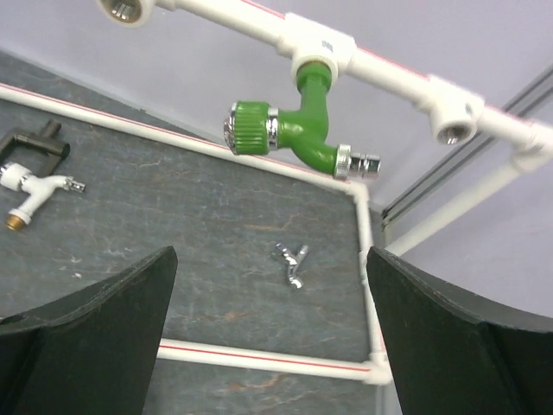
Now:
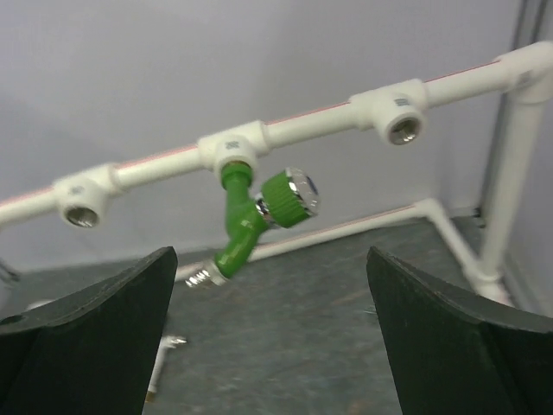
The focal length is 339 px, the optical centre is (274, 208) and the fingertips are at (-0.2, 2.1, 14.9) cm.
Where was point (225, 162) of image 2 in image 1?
[315, 59]
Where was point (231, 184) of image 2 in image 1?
[313, 84]
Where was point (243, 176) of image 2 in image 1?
[325, 83]
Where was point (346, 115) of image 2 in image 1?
[420, 89]
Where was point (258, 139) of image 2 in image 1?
[346, 58]
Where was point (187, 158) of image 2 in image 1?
[266, 22]
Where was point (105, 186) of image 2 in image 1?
out of view
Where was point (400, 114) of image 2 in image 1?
[463, 120]
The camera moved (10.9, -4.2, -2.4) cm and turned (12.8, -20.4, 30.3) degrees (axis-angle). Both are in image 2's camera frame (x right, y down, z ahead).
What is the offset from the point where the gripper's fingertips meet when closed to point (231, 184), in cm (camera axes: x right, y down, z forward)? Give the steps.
In image 1: (313, 84)
Lens distortion: small
Without the rotation = (313, 84) rotated by (-12.8, 20.4, -30.3) degrees = (381, 122)
Shift in x = 381 - 231 = 150 px
Pixels from centre = 381 - 274 = 107 px
Depth = (focal length × move right - pixels from centre × move ahead) / shift = (339 × 10.9 - 107 × (-2.4)) / 150 = (3695.1 - (-256.8)) / 150 = 3951.9 / 150 = 26.3 cm
Right of the camera = (x - centre x) × depth / focal length = (231 - 274) × 26.3 / 339 = -3.3 cm
Down from the camera = (y - centre y) × depth / focal length = (184 - 208) × 26.3 / 339 = -1.9 cm
From the fingertips = (right, down, depth) - fingertips = (-3.3, -1.9, 26.3) - (-0.2, 2.1, 14.9) = (-3.1, -4.0, 11.4) cm
Is that point where the fingertips would close? no
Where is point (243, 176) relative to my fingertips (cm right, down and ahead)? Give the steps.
In image 1: (325, 83)
Lens distortion: small
Without the rotation = (325, 83) rotated by (-12.8, 20.4, -30.3) degrees = (392, 114)
Shift in x = 392 - 243 = 149 px
Pixels from centre = 392 - 274 = 118 px
Depth = (focal length × move right - pixels from centre × move ahead) / shift = (339 × 10.9 - 118 × (-2.4)) / 149 = (3695.1 - (-283.2)) / 149 = 3978.3 / 149 = 26.7 cm
Right of the camera = (x - centre x) × depth / focal length = (243 - 274) × 26.7 / 339 = -2.4 cm
Down from the camera = (y - centre y) × depth / focal length = (176 - 208) × 26.7 / 339 = -2.5 cm
From the fingertips = (right, down, depth) - fingertips = (-2.4, -2.5, 26.7) - (-0.2, 2.1, 14.9) = (-2.2, -4.6, 11.8) cm
Is that point where the fingertips would close? no
